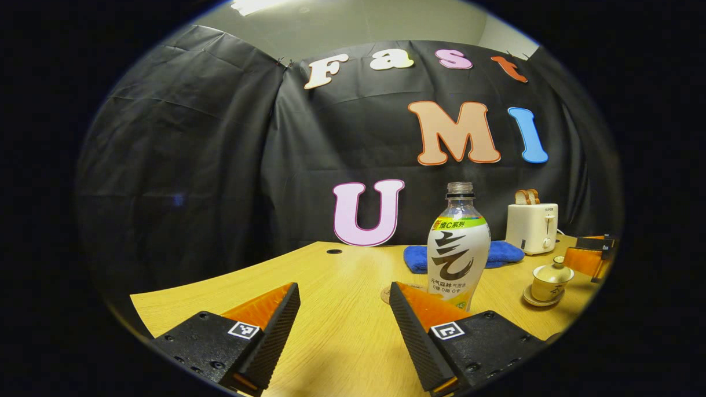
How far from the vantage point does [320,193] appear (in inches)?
33.14

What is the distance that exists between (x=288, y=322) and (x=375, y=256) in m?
0.51

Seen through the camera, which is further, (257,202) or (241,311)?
(257,202)

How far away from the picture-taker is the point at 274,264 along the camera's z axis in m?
0.48

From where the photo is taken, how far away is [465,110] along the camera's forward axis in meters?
0.59

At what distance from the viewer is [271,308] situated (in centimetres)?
9.0

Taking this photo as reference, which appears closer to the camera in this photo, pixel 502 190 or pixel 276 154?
pixel 502 190

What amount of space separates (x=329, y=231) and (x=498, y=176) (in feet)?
2.58

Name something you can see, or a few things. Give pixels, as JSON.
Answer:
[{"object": "teacup", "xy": [551, 277]}, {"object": "uncapped water bottle", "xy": [458, 248]}]

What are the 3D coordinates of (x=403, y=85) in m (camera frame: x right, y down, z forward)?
(0.235, -0.595, 0.687)

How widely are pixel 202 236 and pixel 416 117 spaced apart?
1.00 m

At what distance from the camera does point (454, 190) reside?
159 millimetres

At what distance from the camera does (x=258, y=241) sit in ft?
2.46

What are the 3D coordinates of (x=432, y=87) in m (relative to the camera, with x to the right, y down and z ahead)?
(0.360, -0.571, 0.642)

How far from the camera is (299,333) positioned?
18.1cm

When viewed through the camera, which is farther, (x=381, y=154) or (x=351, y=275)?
(x=381, y=154)

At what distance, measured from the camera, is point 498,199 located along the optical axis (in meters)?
0.59

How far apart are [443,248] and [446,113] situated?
726 millimetres
